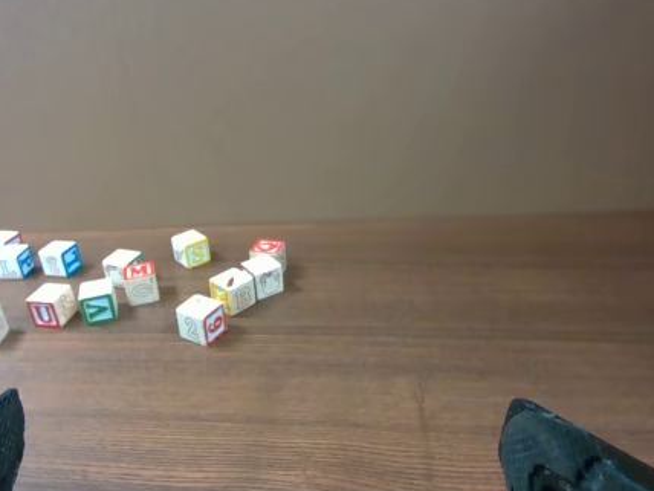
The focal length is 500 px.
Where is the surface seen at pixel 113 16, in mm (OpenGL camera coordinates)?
(-237, 256, -521)

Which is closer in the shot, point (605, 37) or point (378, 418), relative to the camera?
point (378, 418)

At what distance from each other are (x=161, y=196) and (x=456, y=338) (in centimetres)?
40.3

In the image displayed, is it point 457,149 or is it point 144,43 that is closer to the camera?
point 144,43

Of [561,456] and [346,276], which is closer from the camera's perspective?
[561,456]

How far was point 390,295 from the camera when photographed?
1.563ft

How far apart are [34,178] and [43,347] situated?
29.6cm

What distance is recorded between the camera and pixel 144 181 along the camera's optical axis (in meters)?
0.611

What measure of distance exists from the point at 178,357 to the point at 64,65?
0.383 meters

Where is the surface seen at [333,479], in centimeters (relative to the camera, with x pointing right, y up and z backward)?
(0.3, -13.9, -29.8)

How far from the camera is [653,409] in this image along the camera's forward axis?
34.9cm

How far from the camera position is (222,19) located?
0.529 m

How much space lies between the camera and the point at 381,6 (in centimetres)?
53.1

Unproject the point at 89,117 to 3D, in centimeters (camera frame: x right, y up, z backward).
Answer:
(-29.0, 15.7, -57.1)

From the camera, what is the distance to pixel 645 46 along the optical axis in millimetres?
560

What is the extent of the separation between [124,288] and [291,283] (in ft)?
0.536

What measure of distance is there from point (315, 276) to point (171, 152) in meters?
0.246

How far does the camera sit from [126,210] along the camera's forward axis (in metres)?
0.629

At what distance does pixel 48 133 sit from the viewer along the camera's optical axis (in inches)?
22.77

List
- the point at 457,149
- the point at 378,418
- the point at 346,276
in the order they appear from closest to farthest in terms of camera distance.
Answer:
the point at 378,418, the point at 346,276, the point at 457,149

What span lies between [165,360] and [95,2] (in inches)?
15.82

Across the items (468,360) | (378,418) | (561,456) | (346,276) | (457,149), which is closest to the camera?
(561,456)

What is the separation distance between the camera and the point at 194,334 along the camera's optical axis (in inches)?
16.24
